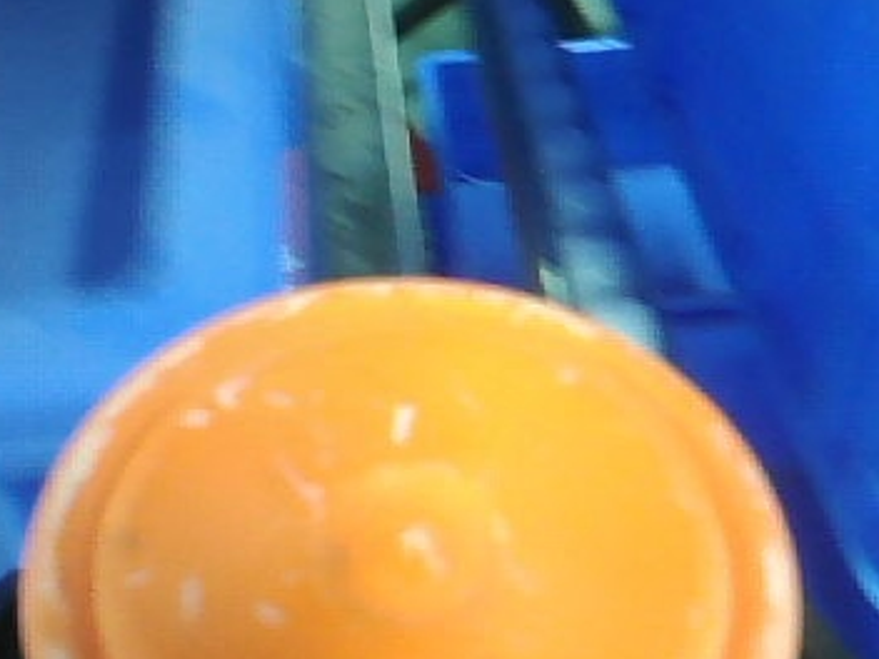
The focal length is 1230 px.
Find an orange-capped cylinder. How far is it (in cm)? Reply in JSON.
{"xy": [408, 552], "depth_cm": 7.8}
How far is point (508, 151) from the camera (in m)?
0.509
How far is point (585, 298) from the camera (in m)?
0.418
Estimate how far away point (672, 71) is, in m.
0.472
